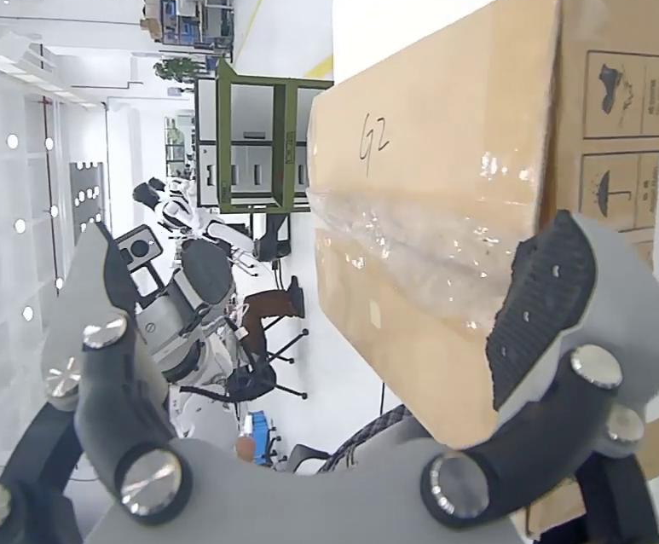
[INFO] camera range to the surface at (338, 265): 401 mm.
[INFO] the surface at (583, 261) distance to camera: 80 mm.
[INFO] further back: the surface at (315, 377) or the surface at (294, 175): The surface at (315, 377).
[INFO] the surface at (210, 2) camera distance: 5091 mm.
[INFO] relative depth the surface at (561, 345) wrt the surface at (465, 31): -101 mm.
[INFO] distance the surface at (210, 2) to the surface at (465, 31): 6336 mm.
